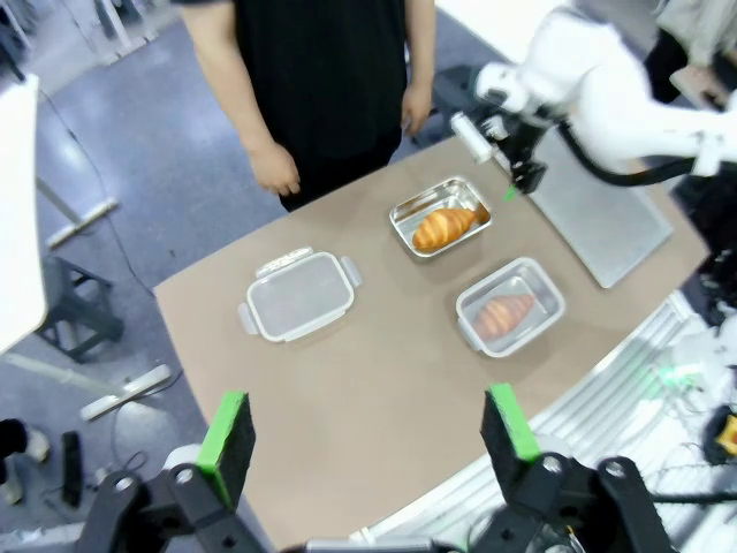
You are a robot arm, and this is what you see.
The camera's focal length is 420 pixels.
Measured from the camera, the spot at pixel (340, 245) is 0.823 m away.
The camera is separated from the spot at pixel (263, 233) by 0.835 m.
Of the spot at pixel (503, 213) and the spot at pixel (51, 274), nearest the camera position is the spot at pixel (503, 213).
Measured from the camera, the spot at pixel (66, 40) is 2.612 m away.
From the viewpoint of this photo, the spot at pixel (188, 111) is 2.143 m away.
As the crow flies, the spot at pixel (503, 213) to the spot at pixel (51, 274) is 1.616 m.
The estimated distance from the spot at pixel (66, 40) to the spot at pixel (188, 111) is 2.141 m.
